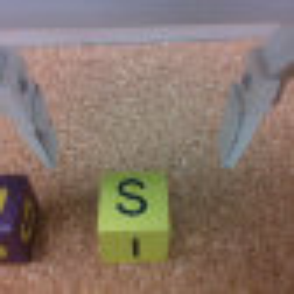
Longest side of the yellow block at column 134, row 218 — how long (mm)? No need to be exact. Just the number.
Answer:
44
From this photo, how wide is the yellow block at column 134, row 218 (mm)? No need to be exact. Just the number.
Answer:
31
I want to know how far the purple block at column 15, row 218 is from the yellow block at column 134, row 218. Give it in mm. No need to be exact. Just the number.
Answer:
55
